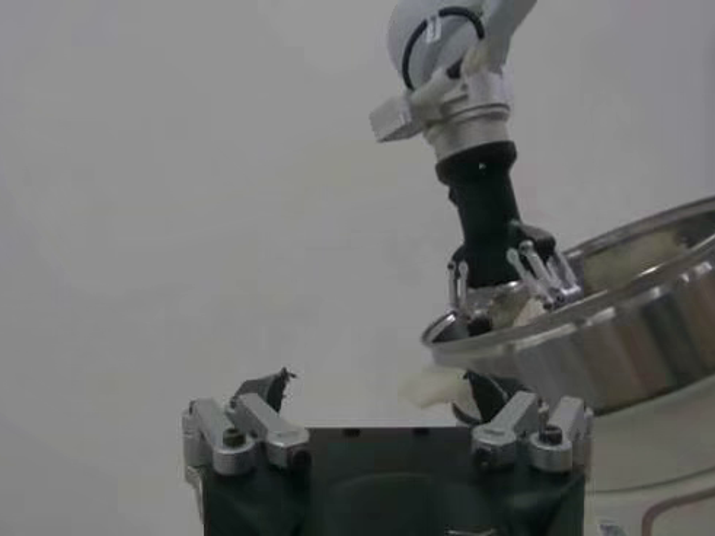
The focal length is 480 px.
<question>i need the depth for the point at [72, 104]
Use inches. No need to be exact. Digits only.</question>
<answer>25</answer>
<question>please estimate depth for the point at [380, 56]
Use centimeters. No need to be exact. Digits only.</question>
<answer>74</answer>
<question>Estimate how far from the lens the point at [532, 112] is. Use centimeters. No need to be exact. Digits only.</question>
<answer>79</answer>
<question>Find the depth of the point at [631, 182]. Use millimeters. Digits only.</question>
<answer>815</answer>
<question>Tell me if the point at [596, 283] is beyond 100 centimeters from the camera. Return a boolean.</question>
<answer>False</answer>
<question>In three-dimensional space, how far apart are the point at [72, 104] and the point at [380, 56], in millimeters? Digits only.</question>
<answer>445</answer>
